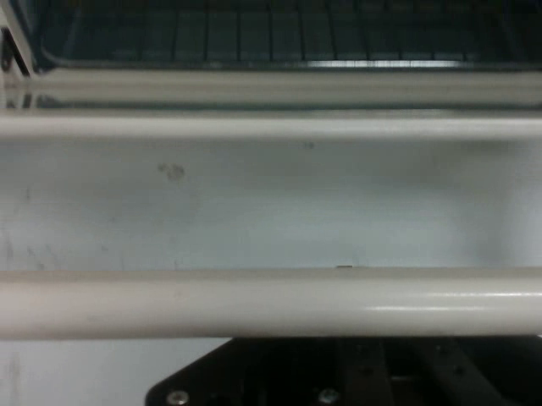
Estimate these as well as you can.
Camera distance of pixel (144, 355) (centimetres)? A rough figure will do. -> Estimated at 29 centimetres.
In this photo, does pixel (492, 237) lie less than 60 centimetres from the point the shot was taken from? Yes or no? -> yes
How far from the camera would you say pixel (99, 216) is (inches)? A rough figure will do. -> 13 inches from the camera.
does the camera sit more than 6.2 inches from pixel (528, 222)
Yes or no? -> yes
